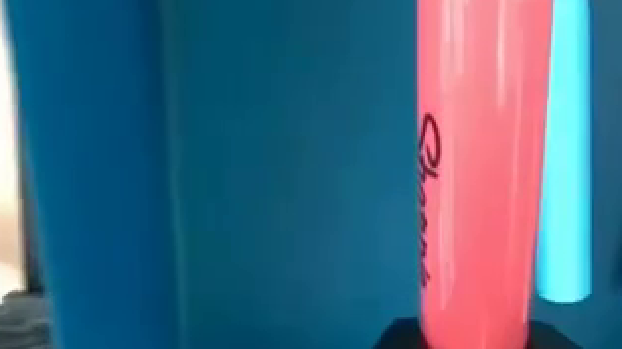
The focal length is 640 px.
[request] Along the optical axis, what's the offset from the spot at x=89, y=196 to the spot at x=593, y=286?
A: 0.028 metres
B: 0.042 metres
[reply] B
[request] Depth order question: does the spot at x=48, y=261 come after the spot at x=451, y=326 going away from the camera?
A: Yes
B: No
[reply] A
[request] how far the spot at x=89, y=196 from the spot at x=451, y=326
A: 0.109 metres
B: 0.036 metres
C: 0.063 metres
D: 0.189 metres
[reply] A
